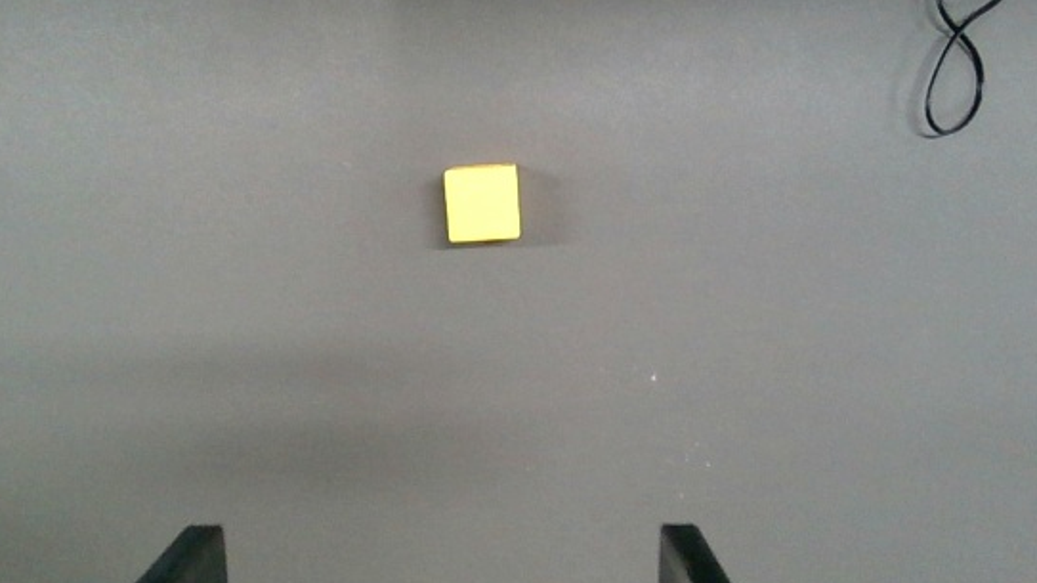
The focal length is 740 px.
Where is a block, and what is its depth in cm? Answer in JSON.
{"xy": [482, 192], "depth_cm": 50.8}
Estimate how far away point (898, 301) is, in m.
0.556
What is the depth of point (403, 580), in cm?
61.5
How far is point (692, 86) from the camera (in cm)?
53.4
